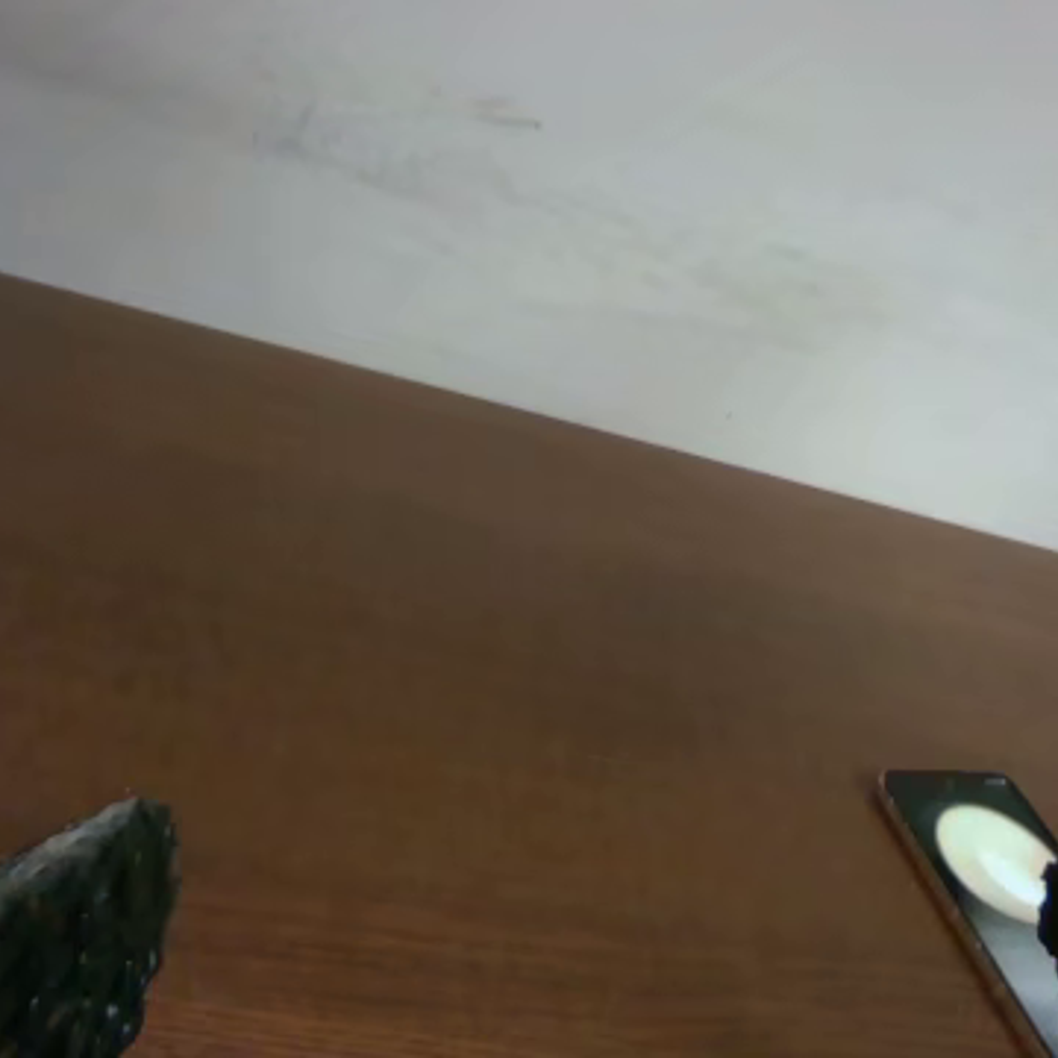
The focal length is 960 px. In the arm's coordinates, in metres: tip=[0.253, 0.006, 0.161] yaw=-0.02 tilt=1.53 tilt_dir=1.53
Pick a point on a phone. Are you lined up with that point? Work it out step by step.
Phone: pixel (977, 839)
Spot straight below the gripper: below the image
Error right in the image ~ 0.198 m
Error up in the image ~ 0.211 m
Image right, in the arm's axes = (cos(yaw), sin(yaw)) = (cos(-0.02), sin(-0.02)) = (1.000, -0.020)
Image up, in the arm's axes = (-sin(yaw), cos(yaw)) = (0.020, 1.000)
Move = error right * image right + error up * image up = 0.198 * (1.000, -0.020) + 0.211 * (0.020, 1.000) = (0.202, 0.207) m
Target = tip + move = (0.253, 0.006) + (0.202, 0.207) = (0.455, 0.213) m
Length of the move = sqrt(0.202**2 + 0.207**2) = 0.289 m
Lined up (within 0.02 m)? 0.289 >= 0.02, so no
